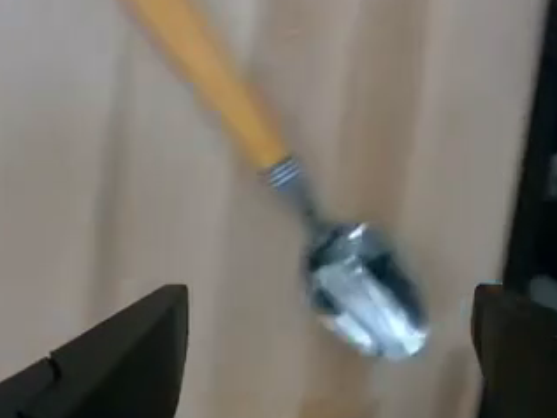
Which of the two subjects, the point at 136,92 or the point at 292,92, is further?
the point at 292,92

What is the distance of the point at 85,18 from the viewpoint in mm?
194

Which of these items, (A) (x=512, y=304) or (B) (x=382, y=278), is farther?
(B) (x=382, y=278)

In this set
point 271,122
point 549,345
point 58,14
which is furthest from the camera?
point 271,122

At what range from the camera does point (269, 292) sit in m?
0.231

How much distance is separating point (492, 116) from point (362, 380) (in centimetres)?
13.4

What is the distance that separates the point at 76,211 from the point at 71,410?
0.149 metres

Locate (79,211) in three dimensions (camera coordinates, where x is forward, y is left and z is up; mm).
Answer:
(201, 70, -1)

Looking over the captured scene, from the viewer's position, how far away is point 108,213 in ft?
0.670

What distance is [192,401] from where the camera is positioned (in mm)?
224

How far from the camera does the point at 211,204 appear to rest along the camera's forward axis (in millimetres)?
218

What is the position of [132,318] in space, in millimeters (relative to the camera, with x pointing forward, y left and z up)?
(88, 23, -17)

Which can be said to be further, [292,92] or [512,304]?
[292,92]

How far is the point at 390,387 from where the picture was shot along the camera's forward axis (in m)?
0.259

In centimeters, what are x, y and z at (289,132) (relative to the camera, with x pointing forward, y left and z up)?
(22.6, -0.4, 3.0)

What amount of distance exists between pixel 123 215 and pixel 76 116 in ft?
0.125

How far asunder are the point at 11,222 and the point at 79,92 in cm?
5.0

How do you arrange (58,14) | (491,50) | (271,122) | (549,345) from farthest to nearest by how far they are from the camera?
(491,50) → (271,122) → (58,14) → (549,345)

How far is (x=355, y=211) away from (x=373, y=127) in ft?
0.119

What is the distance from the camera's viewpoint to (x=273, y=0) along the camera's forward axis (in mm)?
217

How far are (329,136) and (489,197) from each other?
8.9 centimetres

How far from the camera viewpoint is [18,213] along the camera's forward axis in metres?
0.194

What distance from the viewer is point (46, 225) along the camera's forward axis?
19.7 centimetres
